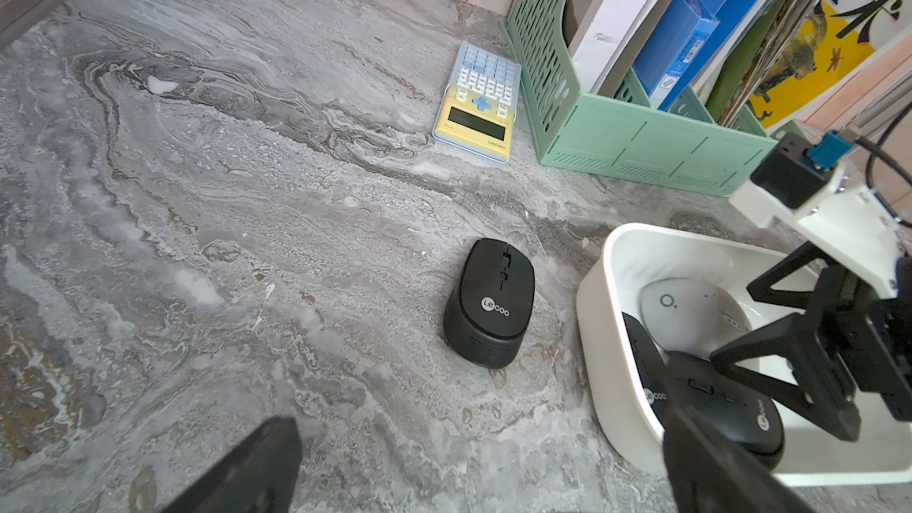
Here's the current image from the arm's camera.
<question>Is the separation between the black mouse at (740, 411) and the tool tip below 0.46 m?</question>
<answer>yes</answer>
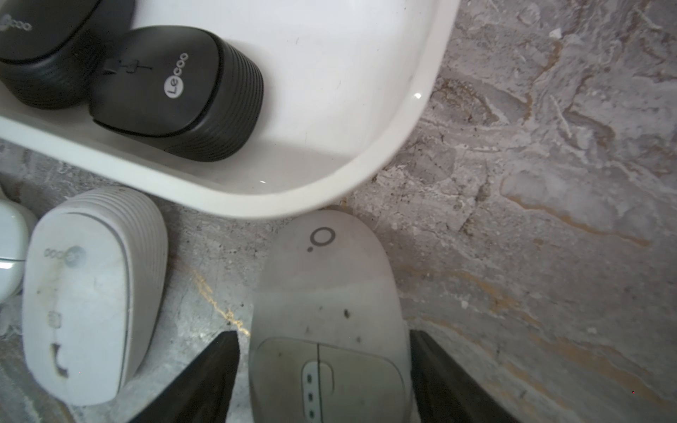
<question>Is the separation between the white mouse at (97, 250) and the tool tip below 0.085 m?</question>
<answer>no</answer>
